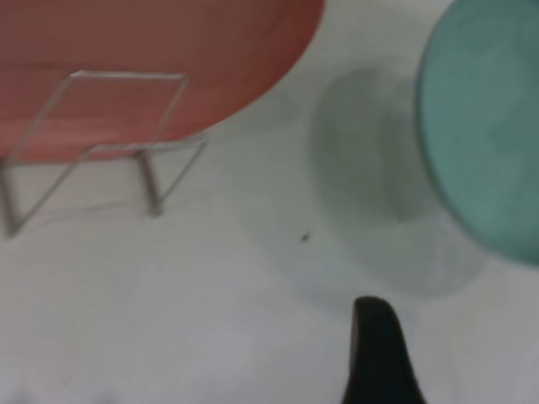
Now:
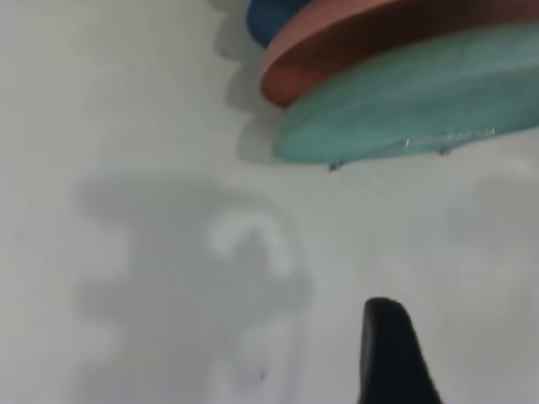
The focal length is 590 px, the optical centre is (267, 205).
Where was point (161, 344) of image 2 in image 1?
out of view
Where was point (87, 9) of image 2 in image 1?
out of view
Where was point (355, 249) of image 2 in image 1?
[173, 202]
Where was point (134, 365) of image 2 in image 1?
out of view
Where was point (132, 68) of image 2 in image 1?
out of view
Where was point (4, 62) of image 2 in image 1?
out of view
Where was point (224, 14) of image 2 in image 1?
out of view
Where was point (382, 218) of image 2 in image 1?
[206, 169]
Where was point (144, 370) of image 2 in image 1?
out of view
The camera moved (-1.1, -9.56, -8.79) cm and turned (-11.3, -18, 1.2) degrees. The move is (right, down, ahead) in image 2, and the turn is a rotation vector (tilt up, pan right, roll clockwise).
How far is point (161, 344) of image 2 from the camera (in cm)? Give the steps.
Match in image 1: out of view, so can't triangulate
Depth by eye: about 38.0 cm
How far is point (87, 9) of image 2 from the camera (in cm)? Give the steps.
Match in image 1: out of view, so can't triangulate
Depth by eye: about 38.4 cm
